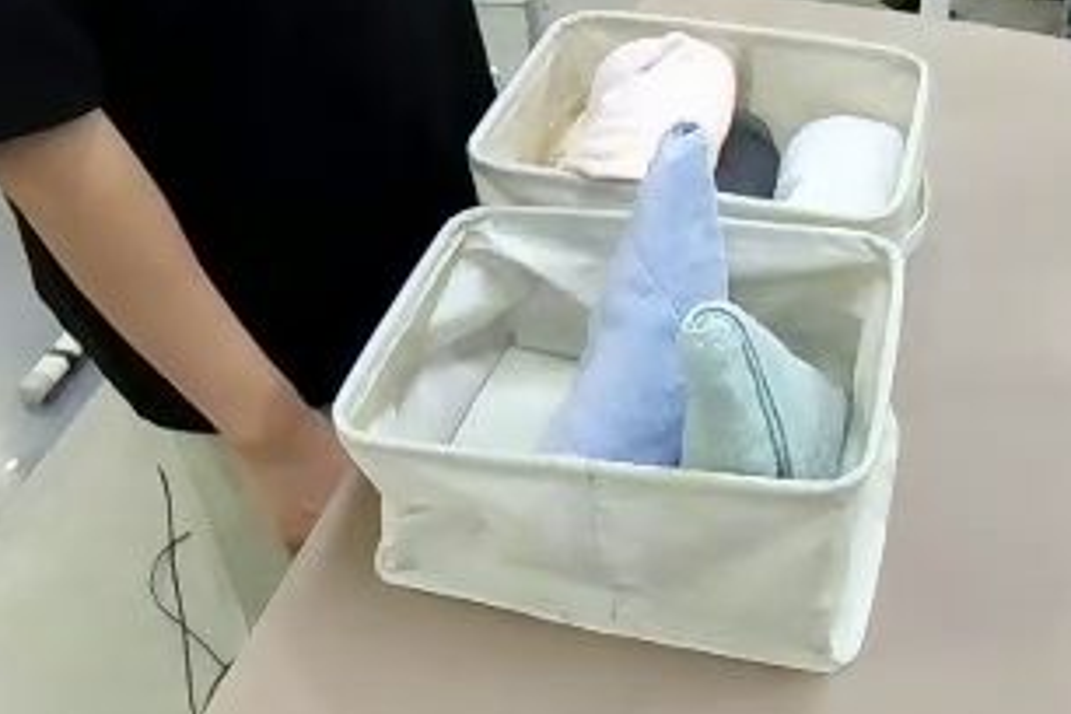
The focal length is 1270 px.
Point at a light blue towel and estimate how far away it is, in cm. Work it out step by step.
Pixel: (771, 414)
Endpoints: (764, 327), (764, 474)
Size in pixels = 474 - 327 = 147 px
Physical size ≈ 7.0 cm
Depth = focal length × physical size / size in pixels = 1270 × 7.0 / 147 = 60.5 cm
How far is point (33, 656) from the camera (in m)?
1.815
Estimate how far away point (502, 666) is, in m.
0.681
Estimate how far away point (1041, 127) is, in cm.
103.0
